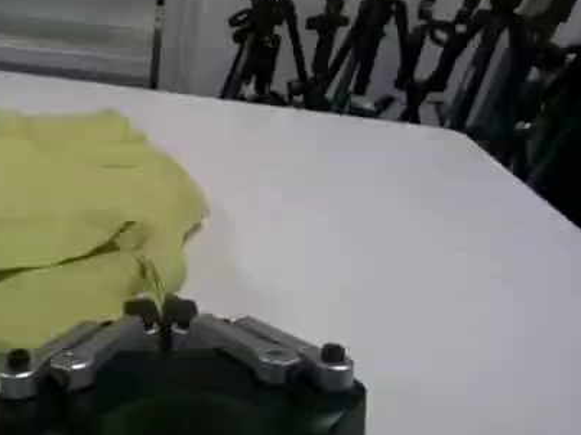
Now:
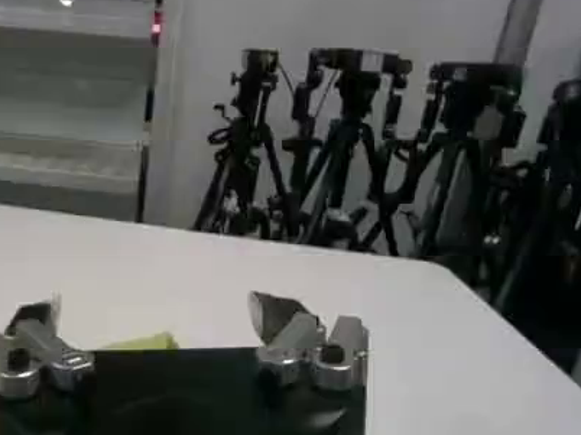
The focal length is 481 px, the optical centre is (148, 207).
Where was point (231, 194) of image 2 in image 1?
[250, 79]
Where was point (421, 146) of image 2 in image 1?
[460, 28]
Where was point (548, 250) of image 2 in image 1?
out of view
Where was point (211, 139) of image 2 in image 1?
[232, 22]
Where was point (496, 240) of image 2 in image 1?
[528, 126]
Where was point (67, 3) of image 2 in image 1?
out of view
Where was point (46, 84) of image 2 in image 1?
out of view
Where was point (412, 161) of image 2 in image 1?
[448, 44]
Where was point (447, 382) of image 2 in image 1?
[442, 221]
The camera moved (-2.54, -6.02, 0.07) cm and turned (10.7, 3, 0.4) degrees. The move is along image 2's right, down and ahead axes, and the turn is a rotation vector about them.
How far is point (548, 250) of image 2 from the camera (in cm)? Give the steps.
Match in image 1: out of view, so can't triangulate
Depth by eye: about 114.8 cm
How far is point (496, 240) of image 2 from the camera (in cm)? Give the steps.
Match in image 1: (528, 126)
Lens distortion: too large to triangulate
Depth by eye: about 109.3 cm
